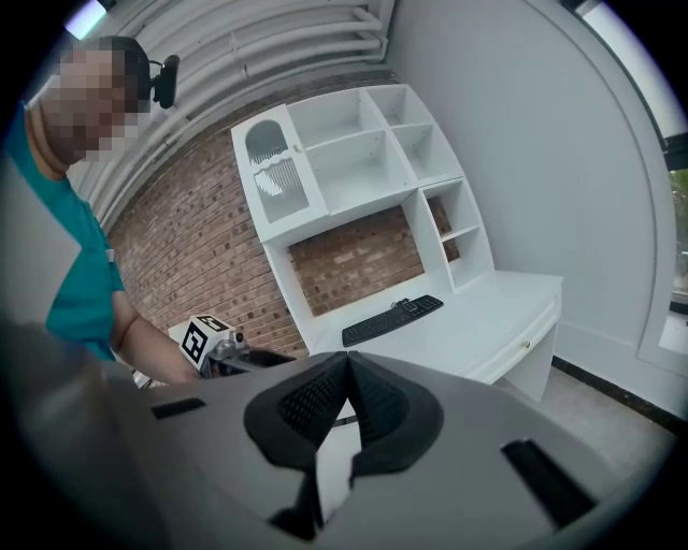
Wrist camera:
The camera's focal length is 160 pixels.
<question>Between the spot at pixel column 289, row 188 and the spot at pixel column 464, row 153, which is further from where the shot was taken?</question>
<answer>The spot at pixel column 464, row 153</answer>
<question>Relative to the camera, is the spot at pixel column 292, row 145 nearer than the spot at pixel column 209, row 252?</question>
<answer>Yes</answer>
<question>Compute the depth of the spot at pixel column 448, row 323 in camera coordinates.</question>
<answer>19.5 inches</answer>
<question>how far away is the spot at pixel column 266, row 315 from the camera in this shot</question>
<answer>37.6 inches</answer>
